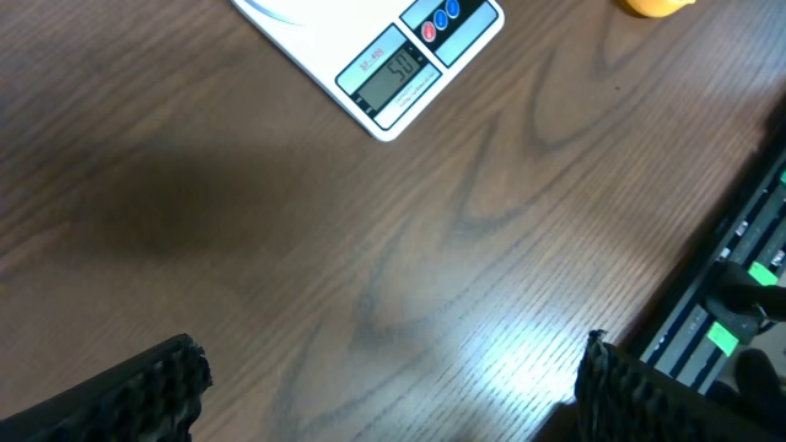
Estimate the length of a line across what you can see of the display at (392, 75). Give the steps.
Real size ≈ 5.1 cm
Edges: (366, 102), (412, 57)
Size in the image = √((412 - 366)² + (102 - 57)²) = 64 px
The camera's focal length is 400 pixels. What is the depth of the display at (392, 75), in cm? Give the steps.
Distance = focal length · real size / size in the image = 400 · 5.1 / 64 = 31.9 cm
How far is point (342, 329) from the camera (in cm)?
29.8
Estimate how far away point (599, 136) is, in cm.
34.3
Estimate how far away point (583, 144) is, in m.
0.340
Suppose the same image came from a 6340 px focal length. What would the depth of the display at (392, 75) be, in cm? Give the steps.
Distance = focal length · real size / size in the image = 6340 · 5.1 / 64 = 505.2 cm
